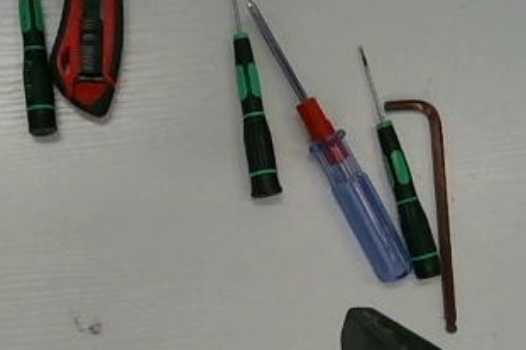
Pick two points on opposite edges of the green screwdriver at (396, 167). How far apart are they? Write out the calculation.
True size ≈ 14.5 cm
Opposite edges: (360, 48), (430, 276)
Size in pixels = sqrt((430 - 360)^2 + (276 - 48)^2) = 239 px
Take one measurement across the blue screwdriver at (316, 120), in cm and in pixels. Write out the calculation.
True size ≈ 18.3 cm
Opposite edges: (255, 4), (400, 278)
Size in pixels = sqrt((400 - 255)^2 + (278 - 4)^2) = 310 px
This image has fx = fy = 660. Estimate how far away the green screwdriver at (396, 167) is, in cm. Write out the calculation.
Distance = focal length * true size / size in pixels = 660 * 14.5 / 239 = 40.0 cm
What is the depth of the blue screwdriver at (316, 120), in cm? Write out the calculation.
Distance = focal length * true size / size in pixels = 660 * 18.3 / 310 = 39.0 cm
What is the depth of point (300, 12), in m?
0.402
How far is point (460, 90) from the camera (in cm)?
41.1
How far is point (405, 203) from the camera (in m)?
0.395
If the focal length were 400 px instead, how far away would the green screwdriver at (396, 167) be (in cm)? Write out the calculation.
Distance = focal length * true size / size in pixels = 400 * 14.5 / 239 = 24.3 cm
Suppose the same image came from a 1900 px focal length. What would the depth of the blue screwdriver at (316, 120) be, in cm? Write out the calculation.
Distance = focal length * true size / size in pixels = 1900 * 18.3 / 310 = 112.2 cm
